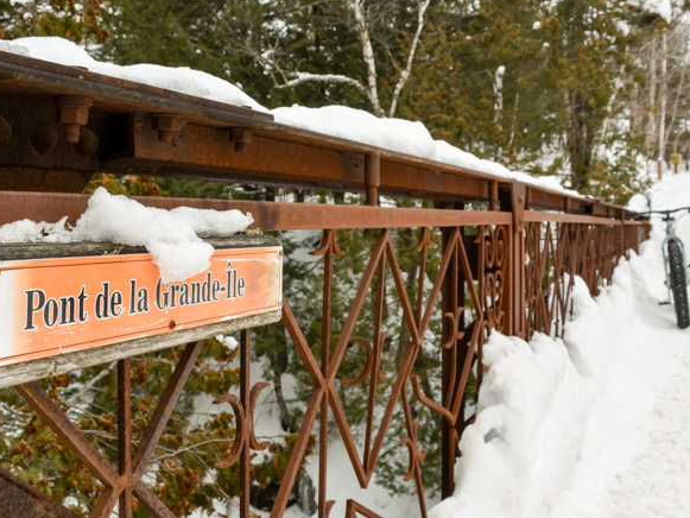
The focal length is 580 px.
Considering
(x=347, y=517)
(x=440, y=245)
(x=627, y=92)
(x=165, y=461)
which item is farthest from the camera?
(x=627, y=92)

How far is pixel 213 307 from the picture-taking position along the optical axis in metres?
1.21

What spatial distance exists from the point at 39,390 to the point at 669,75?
3674 centimetres

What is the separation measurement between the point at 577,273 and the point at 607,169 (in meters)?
10.1

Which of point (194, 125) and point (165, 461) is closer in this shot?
point (194, 125)

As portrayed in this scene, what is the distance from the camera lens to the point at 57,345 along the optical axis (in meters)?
0.89

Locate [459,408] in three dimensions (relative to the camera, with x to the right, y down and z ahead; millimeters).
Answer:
(577, 758, 3022)

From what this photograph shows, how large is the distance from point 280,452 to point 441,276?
233 inches

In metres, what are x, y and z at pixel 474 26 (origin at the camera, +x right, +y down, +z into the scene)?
(2.59, -4.68, 11.83)

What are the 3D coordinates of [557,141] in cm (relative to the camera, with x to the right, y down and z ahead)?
(642, -355, 1804)

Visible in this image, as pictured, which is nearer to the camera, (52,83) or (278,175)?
(52,83)

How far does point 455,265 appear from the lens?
9.99 ft

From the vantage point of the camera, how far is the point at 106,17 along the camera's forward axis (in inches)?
318

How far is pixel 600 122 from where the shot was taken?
1388 cm

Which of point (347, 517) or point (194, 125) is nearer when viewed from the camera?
point (194, 125)

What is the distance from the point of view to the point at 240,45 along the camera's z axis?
33.6 ft

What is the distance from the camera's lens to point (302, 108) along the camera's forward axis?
1.94 metres

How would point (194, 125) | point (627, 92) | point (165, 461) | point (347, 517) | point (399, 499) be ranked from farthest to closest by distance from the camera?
point (627, 92)
point (399, 499)
point (165, 461)
point (347, 517)
point (194, 125)

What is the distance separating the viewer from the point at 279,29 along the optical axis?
449 inches

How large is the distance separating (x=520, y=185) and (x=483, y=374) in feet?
3.85

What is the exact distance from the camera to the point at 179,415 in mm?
5654

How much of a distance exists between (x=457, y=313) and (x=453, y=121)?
8196 mm

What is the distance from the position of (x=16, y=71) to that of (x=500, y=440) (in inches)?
103
